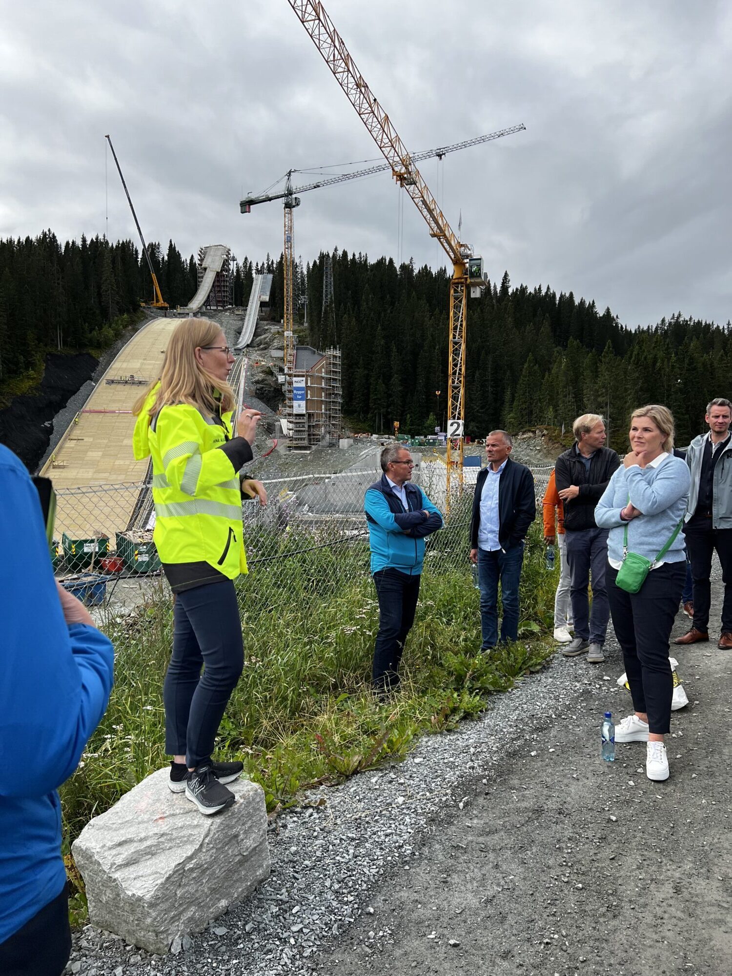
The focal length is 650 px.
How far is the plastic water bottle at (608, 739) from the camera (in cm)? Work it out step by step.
Endpoints: (608, 711), (607, 761)
Physical span ≈ 28.8 cm
Span in the image = √((608 − 607)² + (761 − 711)²) = 50 px
Distance = focal length × physical span ÷ span in the image = 650 × 28.8 ÷ 50 = 374.4 cm
